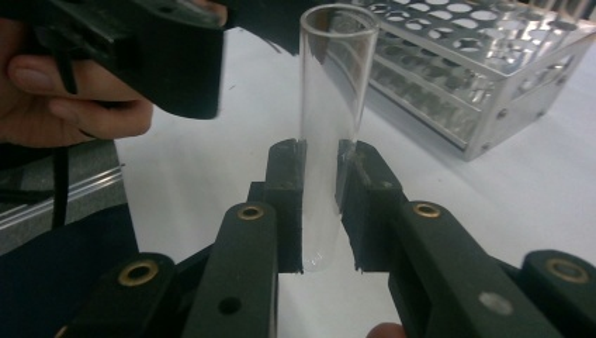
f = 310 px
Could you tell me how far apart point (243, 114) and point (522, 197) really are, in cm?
24 cm.
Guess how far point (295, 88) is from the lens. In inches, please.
13 in.
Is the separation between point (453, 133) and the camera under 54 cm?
Yes.
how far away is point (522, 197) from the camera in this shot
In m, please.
0.21 m.
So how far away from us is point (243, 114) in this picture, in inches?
12 in.
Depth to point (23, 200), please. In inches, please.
45 in.
